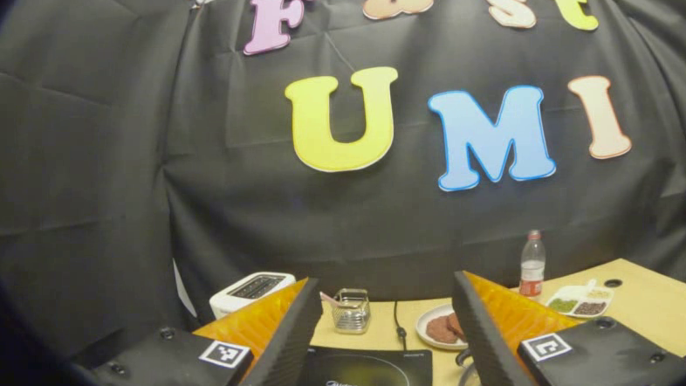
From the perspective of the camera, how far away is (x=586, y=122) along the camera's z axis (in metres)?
0.58

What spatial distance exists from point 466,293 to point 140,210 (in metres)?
0.97

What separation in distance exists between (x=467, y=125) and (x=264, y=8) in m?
0.93

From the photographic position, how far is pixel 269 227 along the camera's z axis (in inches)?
33.15

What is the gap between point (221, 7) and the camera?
0.90 meters

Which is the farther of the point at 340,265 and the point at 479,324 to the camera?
the point at 340,265

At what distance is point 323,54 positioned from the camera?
79.4 cm

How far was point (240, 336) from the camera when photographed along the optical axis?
91mm

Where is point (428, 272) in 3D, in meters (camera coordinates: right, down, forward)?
(0.238, 0.267, 0.746)

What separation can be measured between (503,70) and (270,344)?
90.1 cm

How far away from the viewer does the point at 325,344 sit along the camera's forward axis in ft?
1.90

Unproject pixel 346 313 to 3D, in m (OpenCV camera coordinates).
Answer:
(0.001, 0.346, 0.640)

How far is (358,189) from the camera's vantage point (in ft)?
2.57

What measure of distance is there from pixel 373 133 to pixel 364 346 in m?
0.63

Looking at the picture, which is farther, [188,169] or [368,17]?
[188,169]

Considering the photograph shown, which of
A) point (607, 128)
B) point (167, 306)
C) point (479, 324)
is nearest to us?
point (479, 324)

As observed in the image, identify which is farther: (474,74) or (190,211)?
(190,211)

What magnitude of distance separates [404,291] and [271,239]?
0.43 m

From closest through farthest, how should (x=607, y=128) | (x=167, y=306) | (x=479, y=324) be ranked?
1. (x=479, y=324)
2. (x=607, y=128)
3. (x=167, y=306)

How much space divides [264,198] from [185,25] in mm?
996

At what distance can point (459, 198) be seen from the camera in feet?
2.36

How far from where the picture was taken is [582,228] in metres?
0.60

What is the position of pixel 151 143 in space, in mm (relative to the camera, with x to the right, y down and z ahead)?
(-697, -169, 815)
